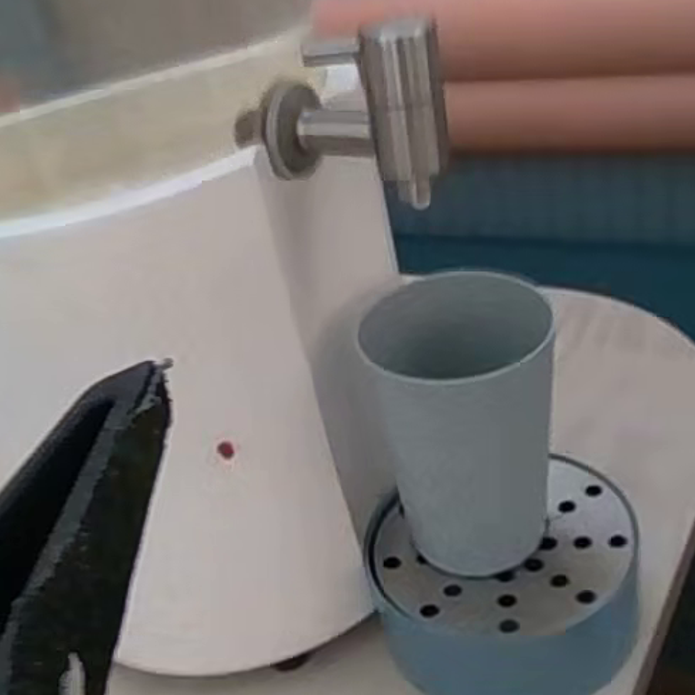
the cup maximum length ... 0.126 meters
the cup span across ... 0.065 meters
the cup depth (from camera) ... 0.389 meters
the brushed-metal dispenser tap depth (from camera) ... 0.309 meters
